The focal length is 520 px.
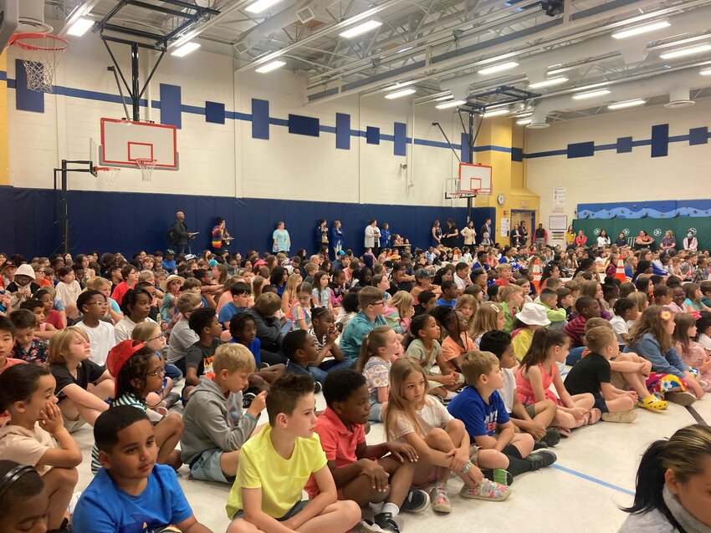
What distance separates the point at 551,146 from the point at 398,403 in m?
23.7

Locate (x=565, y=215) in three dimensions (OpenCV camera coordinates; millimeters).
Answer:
(9575, -2303, 23641)

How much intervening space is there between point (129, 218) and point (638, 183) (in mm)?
19269

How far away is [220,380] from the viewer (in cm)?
315

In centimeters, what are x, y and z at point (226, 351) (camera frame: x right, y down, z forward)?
(-78, 51, 312)

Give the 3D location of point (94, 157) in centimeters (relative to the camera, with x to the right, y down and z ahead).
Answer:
(-644, -270, 1284)

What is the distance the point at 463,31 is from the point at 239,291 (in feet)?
35.1

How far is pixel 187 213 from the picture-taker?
14914 millimetres

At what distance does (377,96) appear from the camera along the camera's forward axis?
19.0 m

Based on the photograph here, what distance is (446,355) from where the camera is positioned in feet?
15.7

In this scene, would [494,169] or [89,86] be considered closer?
[89,86]

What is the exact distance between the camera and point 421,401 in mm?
3076

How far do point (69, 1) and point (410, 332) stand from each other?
11.6 meters

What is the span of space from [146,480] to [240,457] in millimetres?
407

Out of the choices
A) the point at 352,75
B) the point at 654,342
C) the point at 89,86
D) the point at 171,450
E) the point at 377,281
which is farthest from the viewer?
the point at 352,75

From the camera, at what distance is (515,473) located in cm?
336

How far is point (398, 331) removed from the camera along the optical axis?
6.13 m

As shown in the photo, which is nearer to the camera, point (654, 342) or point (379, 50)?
point (654, 342)

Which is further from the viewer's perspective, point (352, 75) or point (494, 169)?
point (494, 169)

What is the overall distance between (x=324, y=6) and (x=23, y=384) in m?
10.4

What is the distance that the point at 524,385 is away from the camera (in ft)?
13.3

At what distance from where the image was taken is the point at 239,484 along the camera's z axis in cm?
231

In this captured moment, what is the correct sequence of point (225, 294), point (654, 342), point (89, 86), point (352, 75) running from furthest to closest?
point (352, 75), point (89, 86), point (225, 294), point (654, 342)
